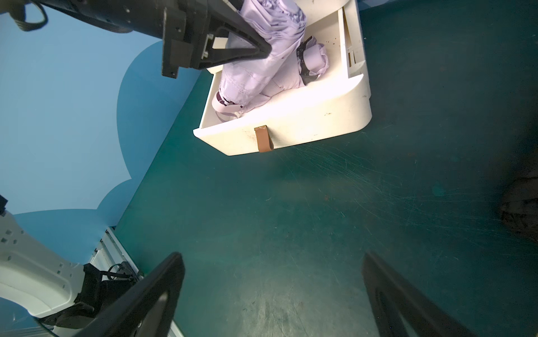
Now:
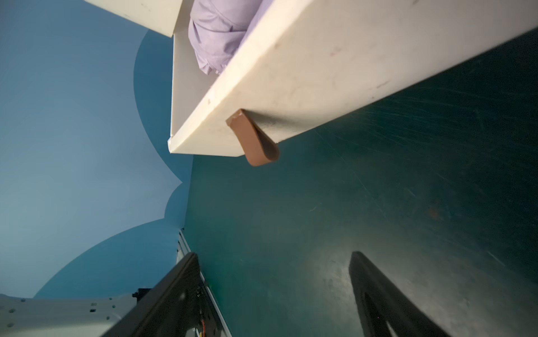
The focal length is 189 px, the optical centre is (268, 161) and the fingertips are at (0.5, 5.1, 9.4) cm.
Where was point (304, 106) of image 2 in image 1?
[288, 133]
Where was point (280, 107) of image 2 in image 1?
[279, 131]
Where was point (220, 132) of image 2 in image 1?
[245, 133]
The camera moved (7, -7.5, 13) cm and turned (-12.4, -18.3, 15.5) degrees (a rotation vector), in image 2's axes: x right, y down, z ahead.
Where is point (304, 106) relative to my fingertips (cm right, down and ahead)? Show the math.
Match in image 1: (288, 133)
Lens distortion: small
Corrected for the turn = (288, 133) rotated by (12.4, 18.3, -15.5) degrees = (340, 71)
Disparity in x = 340 - 304 = 36 px
Pixels from centre = 340 - 268 = 72 px
Depth = (focal length · move right - pixels from centre · move ahead) / disparity = (189 · 7 - 72 · 13) / 36 = (1323 - 936) / 36 = 387 / 36 = 10.8 cm
Right of the camera ≈ 2.0 cm
Down from the camera ≈ -2.9 cm
Offset = (right, down, depth) - fingertips = (2.0, -2.9, 10.8) - (0.5, 5.1, 9.4) = (1.5, -8.0, 1.4) cm
Would closing now pinch that exact spot? no
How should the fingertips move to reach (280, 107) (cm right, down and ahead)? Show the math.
Match in image 1: (279, 131)
Lens distortion: small
Corrected for the turn = (279, 131) rotated by (12.4, 18.3, -15.5) degrees = (329, 72)
Disparity in x = 329 - 280 = 49 px
Pixels from centre = 329 - 268 = 61 px
Depth = (focal length · move right - pixels from centre · move ahead) / disparity = (189 · 7 - 61 · 13) / 49 = (1323 - 793) / 49 = 530 / 49 = 10.8 cm
Right of the camera ≈ 0.7 cm
Down from the camera ≈ -2.8 cm
Offset = (right, down, depth) - fingertips = (0.7, -2.8, 10.8) - (0.5, 5.1, 9.4) = (0.2, -7.9, 1.4) cm
Would closing now pinch that exact spot? no
